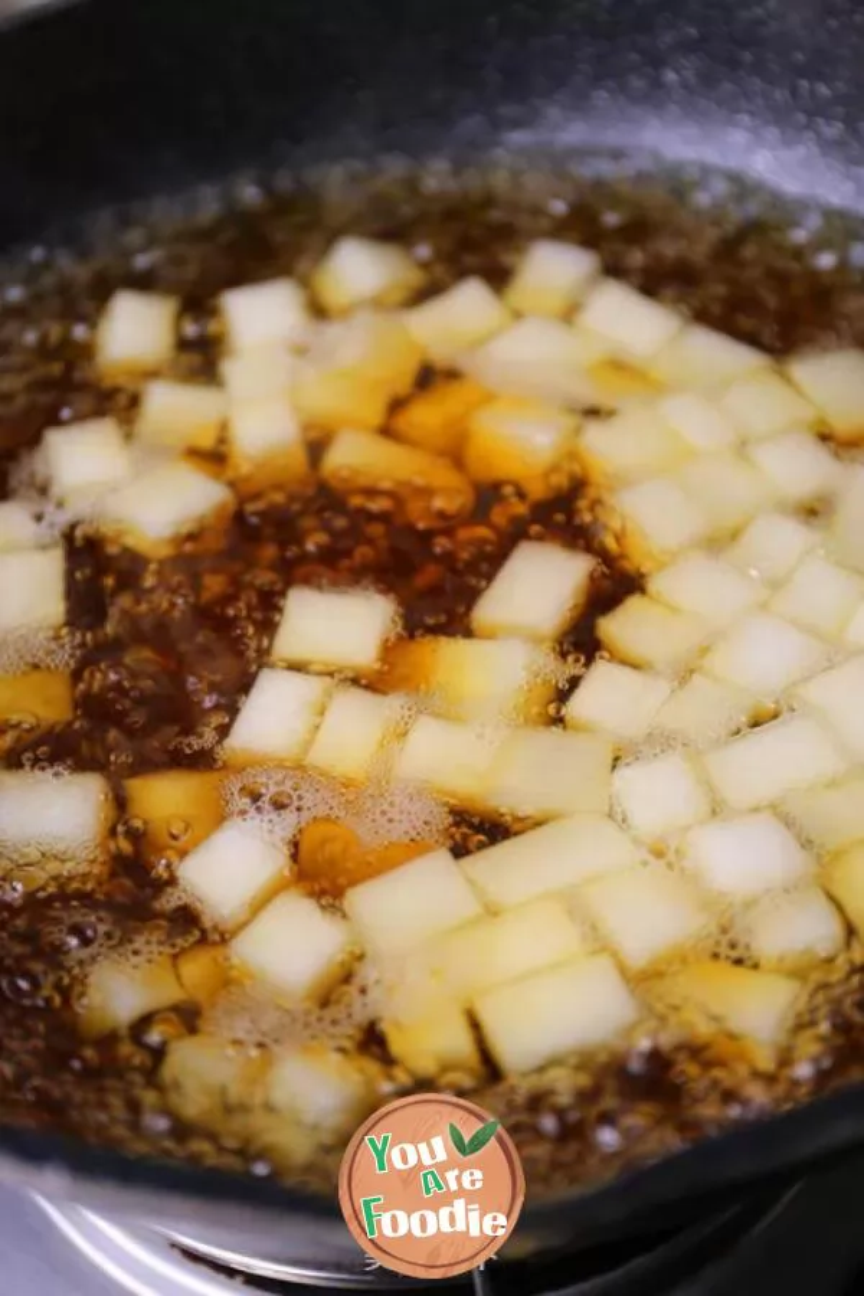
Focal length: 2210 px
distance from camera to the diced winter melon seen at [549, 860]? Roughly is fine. Depth: 27 centimeters.
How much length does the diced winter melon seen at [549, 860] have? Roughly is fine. It's about 2 centimeters long.
